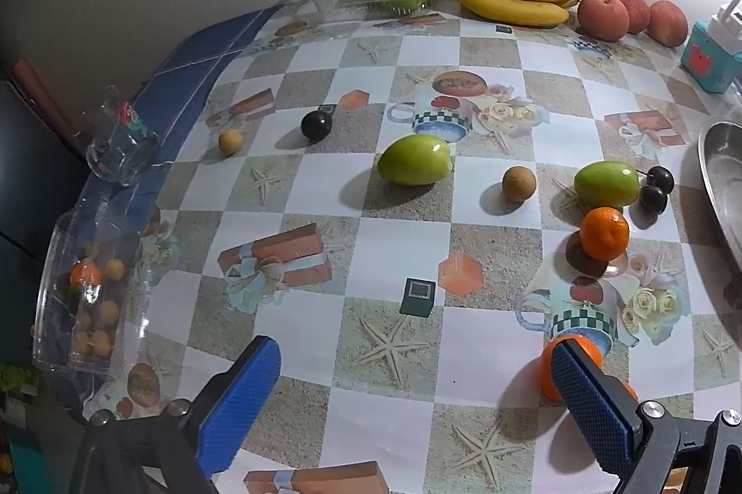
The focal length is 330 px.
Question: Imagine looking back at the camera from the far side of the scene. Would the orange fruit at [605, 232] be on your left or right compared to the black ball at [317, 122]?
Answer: left

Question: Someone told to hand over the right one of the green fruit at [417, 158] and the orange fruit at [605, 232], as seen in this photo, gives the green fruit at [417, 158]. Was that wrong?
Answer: yes

